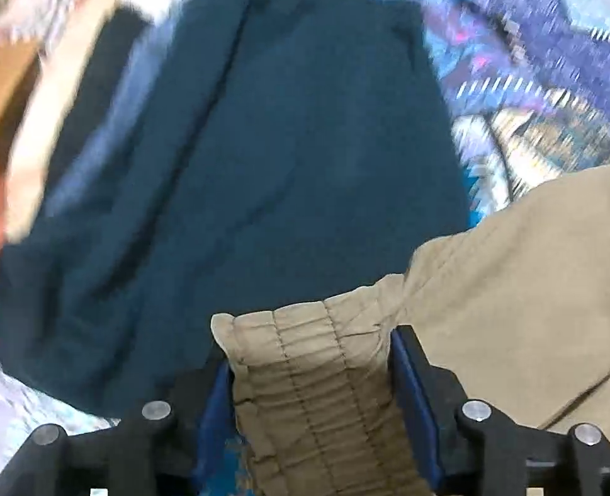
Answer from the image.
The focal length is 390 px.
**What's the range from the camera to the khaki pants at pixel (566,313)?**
Somewhere near 133 mm.

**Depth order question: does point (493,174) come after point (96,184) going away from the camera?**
yes

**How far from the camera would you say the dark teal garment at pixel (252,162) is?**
It's roughly 201 mm from the lens.

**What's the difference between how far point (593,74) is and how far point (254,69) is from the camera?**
119 mm, approximately.

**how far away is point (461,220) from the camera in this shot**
Close to 193 mm.

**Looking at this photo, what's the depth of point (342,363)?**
124 mm, roughly.

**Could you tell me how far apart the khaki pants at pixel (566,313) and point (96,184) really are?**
That's roughly 226 mm.

